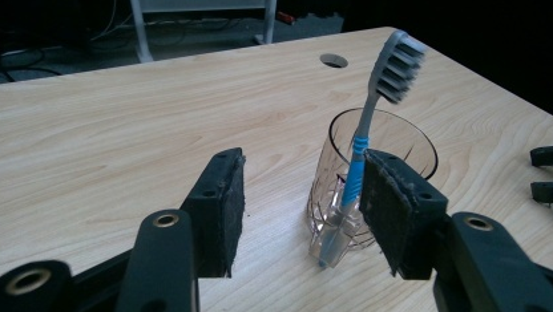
For the surface at 36,116 and the surface at 343,179, how much farther from the camera is the first? A rough figure will do. Reply in plain English. Along the viewing axis, the surface at 36,116 lies beyond the surface at 343,179 by 12 centimeters.
Does the toothbrush located at 375,89 appear closer to the camera than the cup located at 404,146 in this picture? True or false? true
Determine the distance from the cup located at 404,146 to the surface at 343,179. A rough figure will do. Reply in plain English. distance from the cup located at 404,146 to the surface at 343,179 is roughly 7 centimeters
Say the depth of the surface at 108,55. A rough figure will do. Reply in plain English. The distance from the camera to the surface at 108,55 is 156 centimeters.
What is the depth value of the surface at 285,27? A rough figure will do. Reply in plain English. The scene depth at the surface at 285,27 is 214 centimeters.
The surface at 277,205 or the surface at 451,181, which one's closer? Reply in plain English. Between the surface at 451,181 and the surface at 277,205, the lens is nearest to the surface at 277,205.
Are the camera and the surface at 55,254 less than 9 centimeters apart? True or false? false
